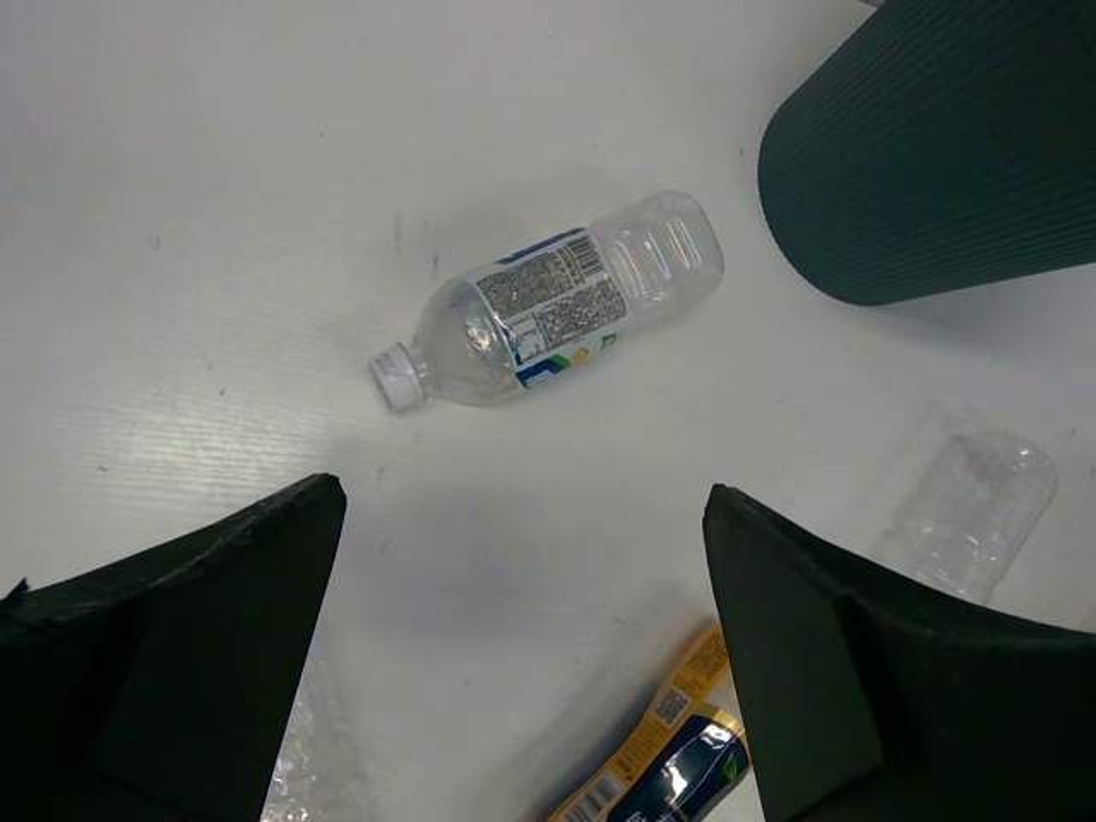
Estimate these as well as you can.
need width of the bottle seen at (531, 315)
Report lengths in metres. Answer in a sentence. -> The real width of the bottle seen at (531, 315) is roughly 0.062 m.
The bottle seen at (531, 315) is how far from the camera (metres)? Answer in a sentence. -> The photo places the bottle seen at (531, 315) at a depth of 0.325 m.
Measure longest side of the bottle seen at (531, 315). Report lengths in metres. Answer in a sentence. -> At its longest, the bottle seen at (531, 315) measures roughly 0.195 m.
